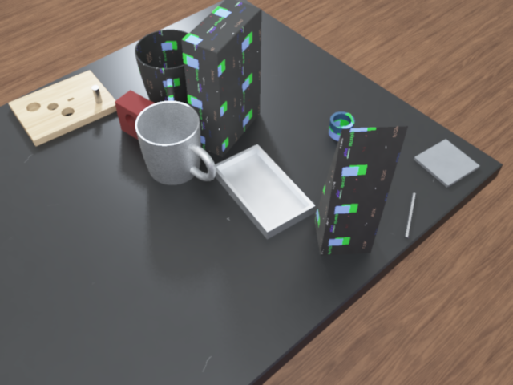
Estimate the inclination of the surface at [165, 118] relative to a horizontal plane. 88 degrees
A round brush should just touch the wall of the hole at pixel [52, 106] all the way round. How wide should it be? 1.6 cm
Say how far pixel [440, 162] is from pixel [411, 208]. 9.5 cm
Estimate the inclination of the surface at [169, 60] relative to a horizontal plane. 83 degrees
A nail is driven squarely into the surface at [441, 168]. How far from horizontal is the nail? 90 degrees
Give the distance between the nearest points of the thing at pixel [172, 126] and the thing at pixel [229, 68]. 0.6 cm
